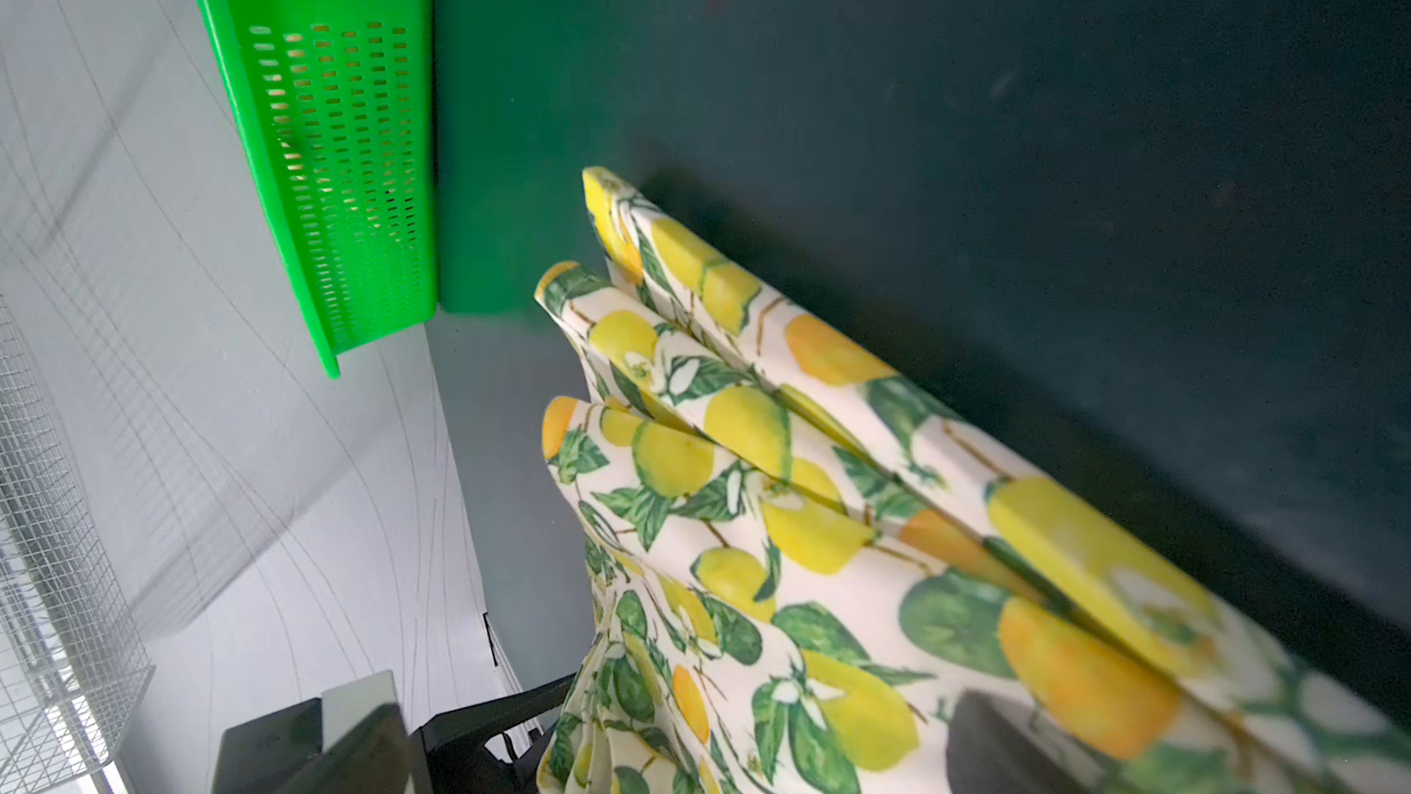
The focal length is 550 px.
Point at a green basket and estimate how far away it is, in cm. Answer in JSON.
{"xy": [320, 18], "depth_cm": 26.1}
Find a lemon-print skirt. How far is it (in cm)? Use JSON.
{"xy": [843, 567], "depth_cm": 9.8}
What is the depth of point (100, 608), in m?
0.58
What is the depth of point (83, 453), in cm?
55.3
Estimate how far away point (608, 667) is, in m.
0.21
